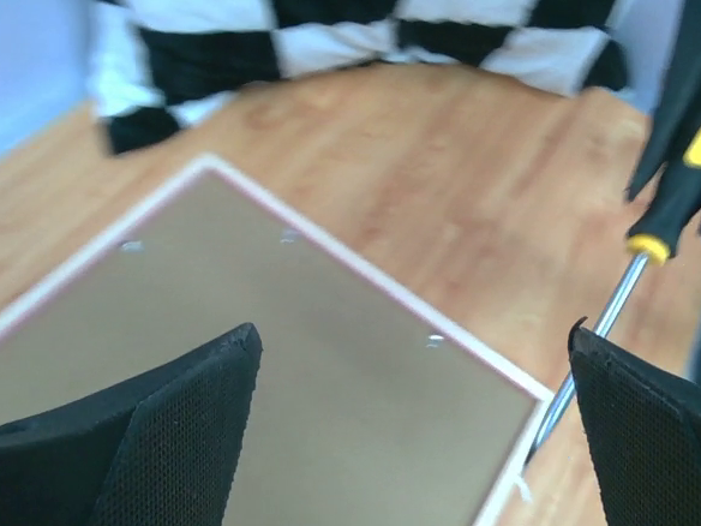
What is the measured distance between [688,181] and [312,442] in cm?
35.4

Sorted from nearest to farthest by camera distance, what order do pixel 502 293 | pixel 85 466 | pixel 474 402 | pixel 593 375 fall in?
pixel 85 466
pixel 593 375
pixel 474 402
pixel 502 293

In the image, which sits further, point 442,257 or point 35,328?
point 442,257

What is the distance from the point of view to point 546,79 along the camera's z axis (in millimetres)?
667

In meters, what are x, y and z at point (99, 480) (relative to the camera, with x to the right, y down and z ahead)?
(-0.036, 0.032, 0.079)

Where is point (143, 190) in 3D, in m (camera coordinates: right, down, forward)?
(-0.208, -0.074, 0.555)

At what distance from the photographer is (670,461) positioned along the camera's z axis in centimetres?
8.1

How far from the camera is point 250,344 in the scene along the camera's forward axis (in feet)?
0.47

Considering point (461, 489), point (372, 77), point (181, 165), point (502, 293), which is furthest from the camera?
point (372, 77)

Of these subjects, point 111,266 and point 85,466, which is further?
point 111,266

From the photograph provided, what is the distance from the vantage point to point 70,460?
2.87 inches

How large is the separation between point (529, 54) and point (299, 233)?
373 mm

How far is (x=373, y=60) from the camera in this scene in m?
0.66

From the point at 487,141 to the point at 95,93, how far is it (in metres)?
0.45

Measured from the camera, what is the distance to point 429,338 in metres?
0.50

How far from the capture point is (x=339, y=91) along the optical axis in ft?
2.13

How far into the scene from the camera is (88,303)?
48.5 centimetres

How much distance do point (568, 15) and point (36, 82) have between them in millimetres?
587

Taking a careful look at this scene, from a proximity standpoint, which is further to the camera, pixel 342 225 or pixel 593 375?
pixel 342 225

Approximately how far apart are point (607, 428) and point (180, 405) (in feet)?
0.30

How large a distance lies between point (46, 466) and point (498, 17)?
627 mm

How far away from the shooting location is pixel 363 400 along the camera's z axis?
46.4 cm

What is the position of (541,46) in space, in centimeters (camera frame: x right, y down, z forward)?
(23.5, -26.6, 61.3)
